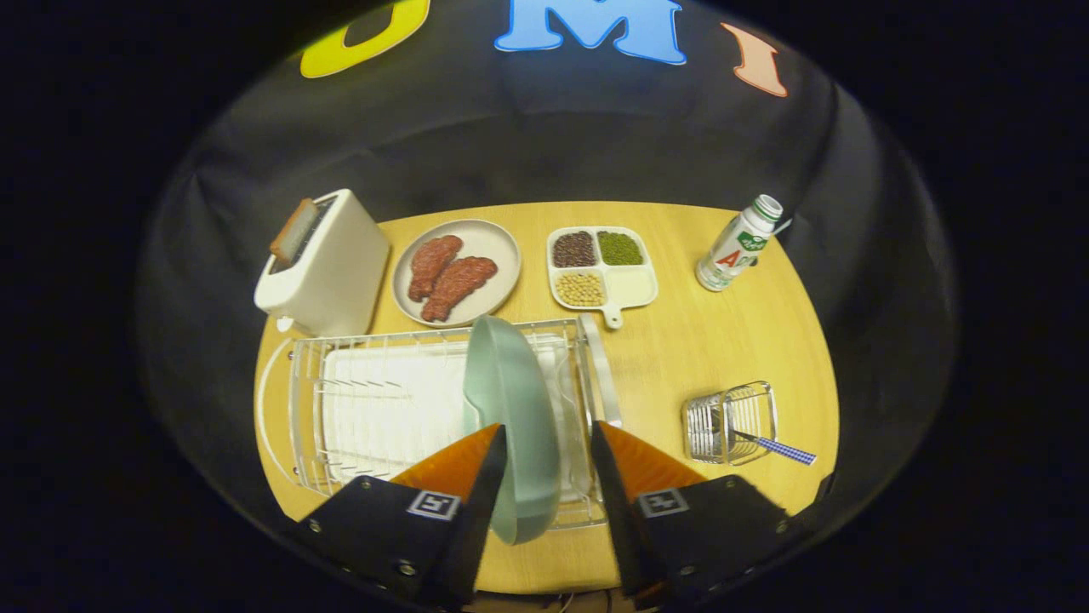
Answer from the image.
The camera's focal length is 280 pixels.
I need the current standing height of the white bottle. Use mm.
Around 196 mm.
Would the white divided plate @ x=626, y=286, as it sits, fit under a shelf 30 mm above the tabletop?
Yes.
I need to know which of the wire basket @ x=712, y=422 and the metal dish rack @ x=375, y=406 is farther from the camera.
The metal dish rack.
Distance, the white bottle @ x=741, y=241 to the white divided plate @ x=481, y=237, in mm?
Around 396 mm.
